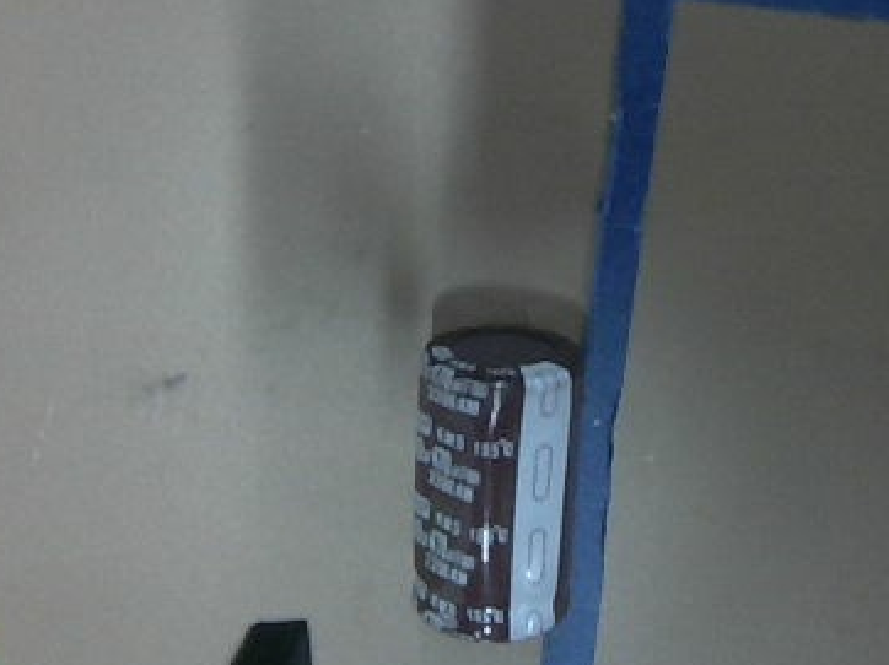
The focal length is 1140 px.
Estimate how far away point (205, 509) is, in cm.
23.1
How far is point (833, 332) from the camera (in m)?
0.222
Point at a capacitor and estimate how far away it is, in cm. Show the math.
Pixel: (497, 388)
Opposite edges: (483, 638), (501, 327)
Span in the image = √((501 - 483)² + (638 - 327)²) = 312 px
Actual span ≈ 5.6 cm
Distance from the camera = focal length · actual span / span in the image = 1140 · 5.6 / 312 = 20.5 cm
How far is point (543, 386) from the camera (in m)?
0.197
